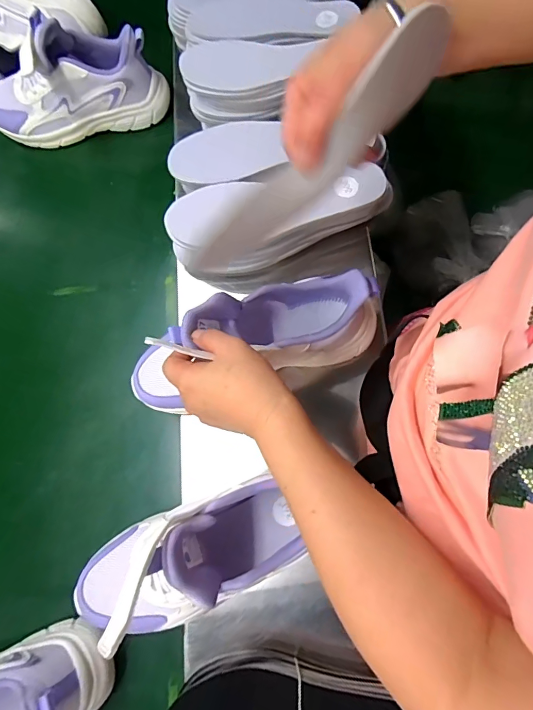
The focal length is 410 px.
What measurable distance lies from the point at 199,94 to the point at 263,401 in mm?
403

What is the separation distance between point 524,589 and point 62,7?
2.656ft

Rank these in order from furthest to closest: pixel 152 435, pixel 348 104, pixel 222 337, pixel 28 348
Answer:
pixel 28 348, pixel 152 435, pixel 222 337, pixel 348 104

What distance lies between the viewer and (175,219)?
445mm

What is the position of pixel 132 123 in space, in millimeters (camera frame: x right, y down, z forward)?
(-190, -332, 584)

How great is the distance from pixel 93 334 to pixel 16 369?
106 mm

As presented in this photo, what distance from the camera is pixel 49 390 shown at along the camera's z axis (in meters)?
0.526

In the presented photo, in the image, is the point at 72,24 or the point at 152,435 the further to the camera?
the point at 72,24

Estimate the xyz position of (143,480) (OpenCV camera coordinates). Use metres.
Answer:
(-0.135, 0.138, 0.472)

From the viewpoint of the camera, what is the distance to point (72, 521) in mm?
479

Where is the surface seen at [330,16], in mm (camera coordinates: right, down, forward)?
(78, -409, 475)

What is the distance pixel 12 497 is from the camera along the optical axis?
499 millimetres

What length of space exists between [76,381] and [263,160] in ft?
1.137

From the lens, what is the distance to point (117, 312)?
53.2 cm

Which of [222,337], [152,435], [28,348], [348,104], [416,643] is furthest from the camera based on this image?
[28,348]

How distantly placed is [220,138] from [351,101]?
0.268 m

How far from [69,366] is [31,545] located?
0.203 metres

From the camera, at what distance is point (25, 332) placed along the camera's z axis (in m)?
0.548

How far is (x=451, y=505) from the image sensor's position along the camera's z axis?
24.2cm

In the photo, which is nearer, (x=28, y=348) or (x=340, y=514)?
(x=340, y=514)

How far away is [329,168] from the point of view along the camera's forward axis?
0.876 feet

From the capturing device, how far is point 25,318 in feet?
1.807

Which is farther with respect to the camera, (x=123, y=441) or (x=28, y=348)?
(x=28, y=348)
